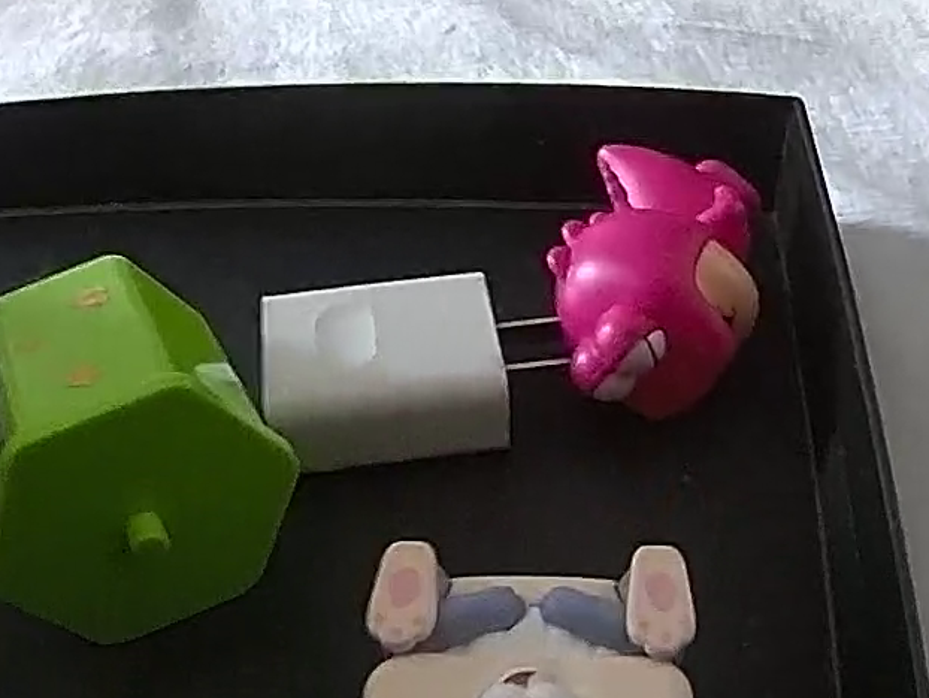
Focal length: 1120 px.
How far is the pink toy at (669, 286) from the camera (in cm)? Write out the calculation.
True size ≈ 3.9 cm
Endpoints: (561, 232), (751, 327)
Apparent size = sqrt((751 - 561)^2 + (327 - 232)^2) = 212 px
Distance from the camera = focal length * true size / apparent size = 1120 * 3.9 / 212 = 20.6 cm
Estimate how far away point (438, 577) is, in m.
0.13
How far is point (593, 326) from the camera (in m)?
0.19
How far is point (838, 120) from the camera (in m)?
0.29
